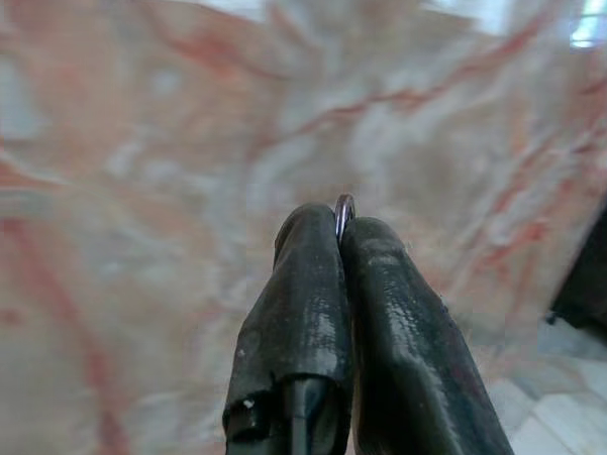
### Find the depth of the surface at (508,281).
Roughly 54.6 cm.

### Find the depth of the surface at (371,155).
Roughly 28.9 cm.

### Find the depth of the surface at (36,252).
Roughly 19.4 cm.

### Find the depth of the surface at (235,26).
Roughly 19.7 cm.

### Find the depth of the surface at (12,286).
Roughly 19.5 cm.

### Find the depth of the surface at (149,191).
Roughly 21.1 cm.

